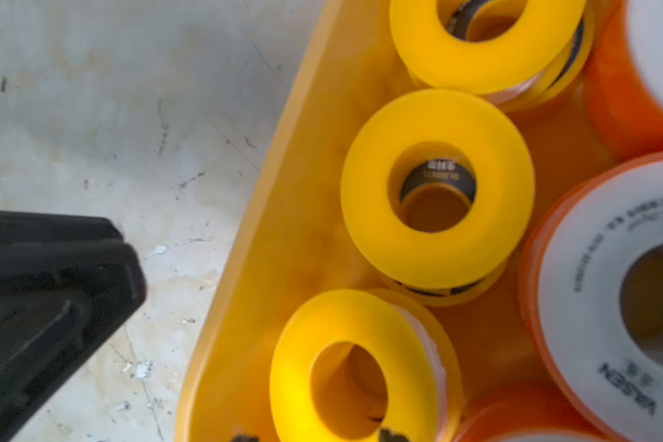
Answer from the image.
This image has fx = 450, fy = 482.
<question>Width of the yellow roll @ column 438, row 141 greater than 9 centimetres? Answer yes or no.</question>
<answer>No.</answer>
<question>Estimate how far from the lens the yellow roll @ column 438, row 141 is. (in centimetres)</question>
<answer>13.2 centimetres.</answer>
